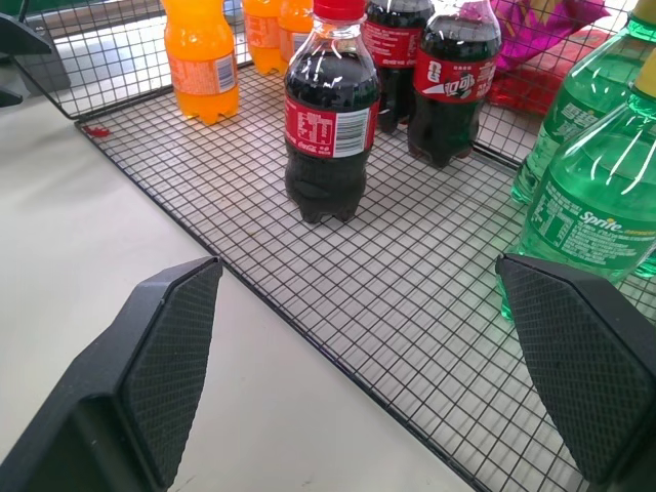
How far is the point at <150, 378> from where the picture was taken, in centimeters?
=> 6.3
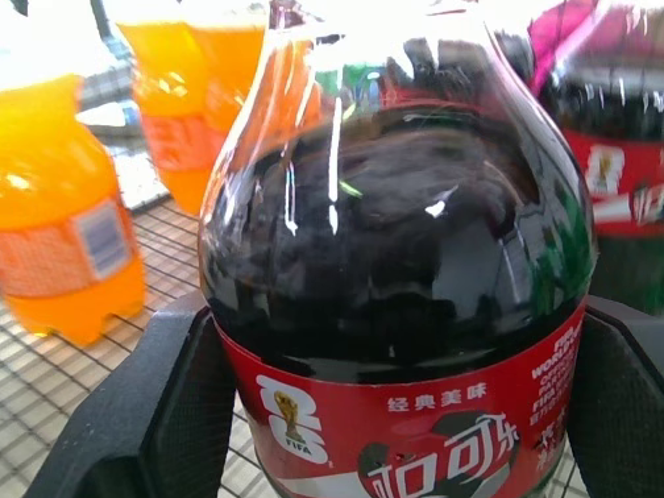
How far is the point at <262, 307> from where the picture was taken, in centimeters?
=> 6.3
